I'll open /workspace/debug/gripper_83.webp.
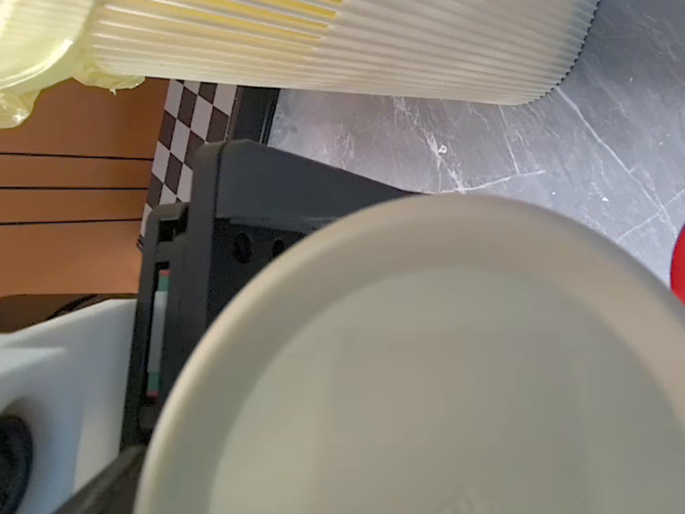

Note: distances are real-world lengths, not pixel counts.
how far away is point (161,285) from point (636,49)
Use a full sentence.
Going straight from point (636,49) to point (161,285) covers 11.4 inches.

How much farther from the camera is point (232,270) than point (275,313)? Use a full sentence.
Seen from the camera, point (232,270) lies further off than point (275,313) by about 3.3 inches.

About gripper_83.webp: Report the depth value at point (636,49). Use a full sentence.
Seen from the camera, point (636,49) lies at a depth of 12.7 inches.

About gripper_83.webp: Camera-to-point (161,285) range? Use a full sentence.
The scene depth at point (161,285) is 7.2 inches.

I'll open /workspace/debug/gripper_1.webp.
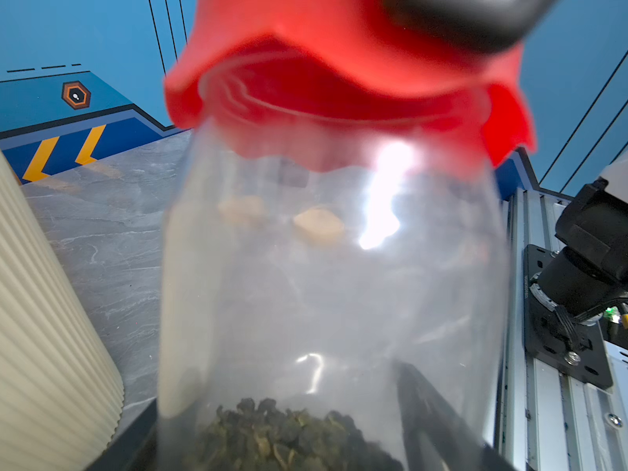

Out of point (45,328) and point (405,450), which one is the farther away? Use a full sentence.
Of the two, point (45,328) and point (405,450), the farther is point (405,450).

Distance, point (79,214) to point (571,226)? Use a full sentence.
The straight-line distance between point (79,214) and point (571,226) is 25.2 inches.

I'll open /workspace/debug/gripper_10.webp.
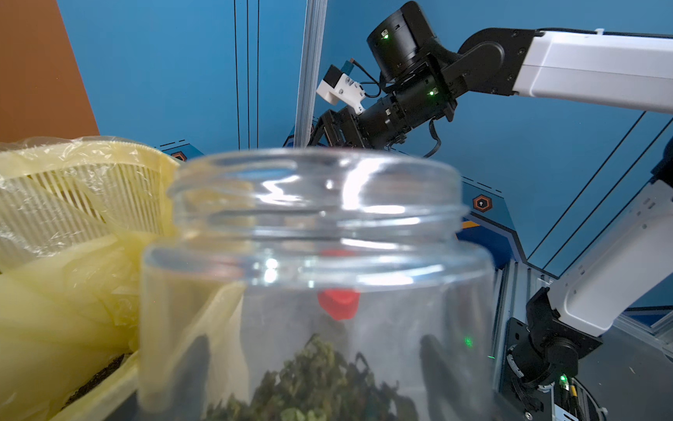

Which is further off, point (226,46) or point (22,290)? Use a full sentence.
Between point (226,46) and point (22,290), the greater distance from the camera belongs to point (226,46).

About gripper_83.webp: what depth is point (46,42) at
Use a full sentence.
From the lens, point (46,42) is about 7.0 inches away.

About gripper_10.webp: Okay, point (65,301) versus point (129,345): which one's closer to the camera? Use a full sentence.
Between point (65,301) and point (129,345), the one closer to the camera is point (65,301).

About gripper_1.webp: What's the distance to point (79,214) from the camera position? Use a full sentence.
The z-distance from the camera to point (79,214) is 15.1 inches.

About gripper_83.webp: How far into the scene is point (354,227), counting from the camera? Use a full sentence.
The camera is separated from point (354,227) by 3.3 inches.

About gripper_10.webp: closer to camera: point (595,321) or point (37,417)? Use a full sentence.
Out of point (595,321) and point (37,417), closest to the camera is point (37,417).

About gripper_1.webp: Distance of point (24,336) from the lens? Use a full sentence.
The distance between the camera and point (24,336) comes out to 4.6 inches.

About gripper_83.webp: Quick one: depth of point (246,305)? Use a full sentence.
The scene depth at point (246,305) is 3.4 inches.

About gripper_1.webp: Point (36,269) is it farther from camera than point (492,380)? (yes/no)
no

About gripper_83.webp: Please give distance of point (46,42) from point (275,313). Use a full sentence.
distance from point (46,42) to point (275,313) is roughly 5.2 inches

